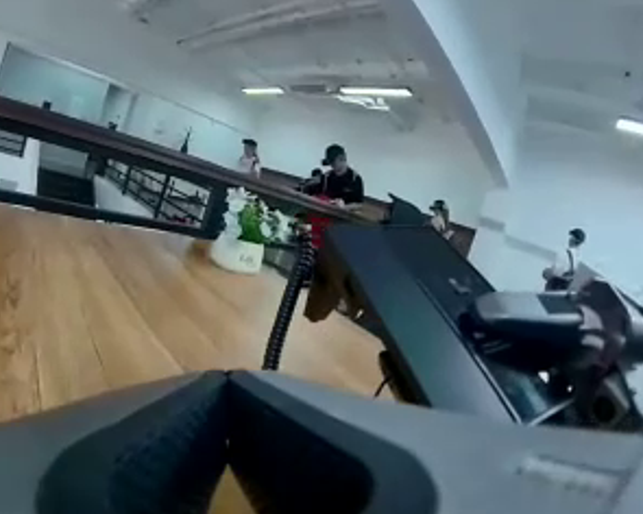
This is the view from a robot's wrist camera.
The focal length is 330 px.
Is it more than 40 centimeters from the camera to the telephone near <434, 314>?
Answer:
no
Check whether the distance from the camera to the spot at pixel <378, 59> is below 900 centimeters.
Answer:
yes
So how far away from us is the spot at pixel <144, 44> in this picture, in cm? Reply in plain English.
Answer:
The spot at pixel <144, 44> has a depth from the camera of 466.7 centimeters.
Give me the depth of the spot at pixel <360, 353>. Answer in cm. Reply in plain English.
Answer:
The spot at pixel <360, 353> lies at roughly 61.5 centimeters from the camera.
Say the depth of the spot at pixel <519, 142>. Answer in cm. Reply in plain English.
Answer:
The spot at pixel <519, 142> is at a depth of 452.7 centimeters.
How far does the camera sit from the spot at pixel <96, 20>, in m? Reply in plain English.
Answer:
The spot at pixel <96, 20> lies at roughly 3.854 meters from the camera.
